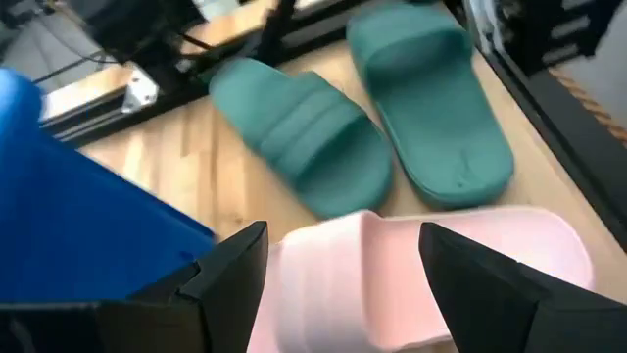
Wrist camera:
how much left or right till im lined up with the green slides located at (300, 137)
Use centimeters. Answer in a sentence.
The off-center distance of the green slides located at (300, 137) from the gripper centerline is 2.6 centimeters to the left.
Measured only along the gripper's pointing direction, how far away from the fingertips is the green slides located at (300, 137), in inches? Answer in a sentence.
Along the gripper's pointing direction, the green slides located at (300, 137) lies ahead of the fingertips by 7.5 inches.
